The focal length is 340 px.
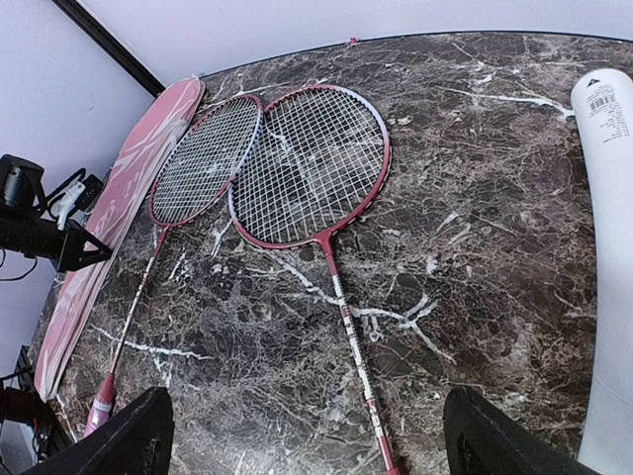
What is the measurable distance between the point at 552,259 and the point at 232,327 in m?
0.286

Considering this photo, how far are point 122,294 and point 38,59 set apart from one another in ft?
1.910

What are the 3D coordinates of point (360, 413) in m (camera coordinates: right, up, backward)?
(0.039, -0.130, -0.227)

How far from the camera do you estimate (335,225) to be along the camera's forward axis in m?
0.309

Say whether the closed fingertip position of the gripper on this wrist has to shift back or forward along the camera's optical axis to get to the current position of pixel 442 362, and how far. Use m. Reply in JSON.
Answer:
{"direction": "forward", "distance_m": 0.124}

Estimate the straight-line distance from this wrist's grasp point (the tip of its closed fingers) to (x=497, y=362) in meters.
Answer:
0.170

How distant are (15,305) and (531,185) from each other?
896mm

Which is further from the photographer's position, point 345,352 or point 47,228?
point 47,228

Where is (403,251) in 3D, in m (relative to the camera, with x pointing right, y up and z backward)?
(0.078, -0.011, -0.271)

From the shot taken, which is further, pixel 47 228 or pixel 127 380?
pixel 47 228

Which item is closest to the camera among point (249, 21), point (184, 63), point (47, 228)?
point (47, 228)

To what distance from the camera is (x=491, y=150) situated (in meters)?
0.270

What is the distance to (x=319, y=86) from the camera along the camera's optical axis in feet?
1.372

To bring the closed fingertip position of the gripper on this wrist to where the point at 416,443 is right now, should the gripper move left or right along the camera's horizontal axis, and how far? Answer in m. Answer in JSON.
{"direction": "right", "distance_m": 0.076}

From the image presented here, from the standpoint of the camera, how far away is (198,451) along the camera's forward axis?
268 millimetres

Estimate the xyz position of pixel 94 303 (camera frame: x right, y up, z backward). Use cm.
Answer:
(-34.0, -10.4, -46.2)

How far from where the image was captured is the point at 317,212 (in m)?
0.328

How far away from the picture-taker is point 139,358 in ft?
1.175

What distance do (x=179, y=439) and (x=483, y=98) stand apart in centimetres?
46.5

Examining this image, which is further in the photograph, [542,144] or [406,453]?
[542,144]

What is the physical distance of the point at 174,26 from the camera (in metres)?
0.558

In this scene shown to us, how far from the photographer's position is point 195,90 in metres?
0.581

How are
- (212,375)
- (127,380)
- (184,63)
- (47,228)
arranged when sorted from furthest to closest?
(184,63), (47,228), (127,380), (212,375)

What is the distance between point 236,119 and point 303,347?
1.150 ft

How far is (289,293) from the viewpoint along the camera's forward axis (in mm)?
304

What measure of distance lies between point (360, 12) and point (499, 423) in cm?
52.1

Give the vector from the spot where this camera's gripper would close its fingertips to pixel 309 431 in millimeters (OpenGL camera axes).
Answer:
(1, -100, -143)
